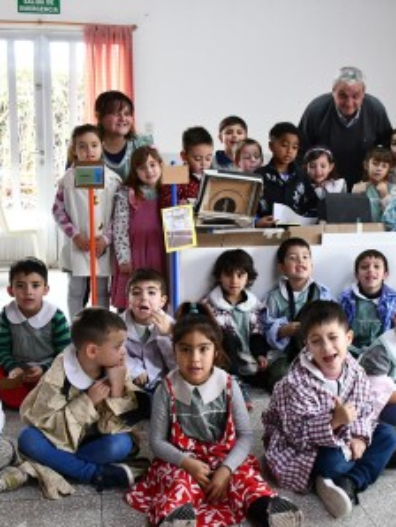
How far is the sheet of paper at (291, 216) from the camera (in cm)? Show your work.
Edges: (272, 217), (317, 219)
Physical span ≈ 22.9 cm
Span in the image = √((317 − 272)² + (219 − 217)²) = 45 px
Focal length ≈ 680 px
Depth = focal length × physical span / span in the image = 680 × 22.9 / 45 = 346.0 cm
